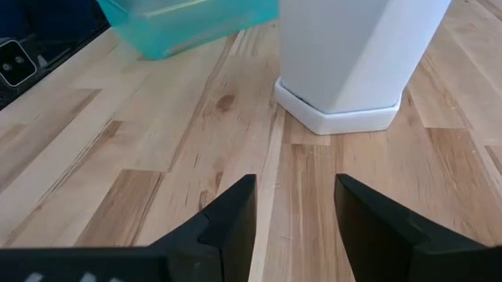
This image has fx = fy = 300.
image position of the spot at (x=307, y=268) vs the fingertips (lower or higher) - lower
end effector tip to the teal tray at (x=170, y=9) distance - 0.342 metres
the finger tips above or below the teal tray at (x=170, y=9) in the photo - below
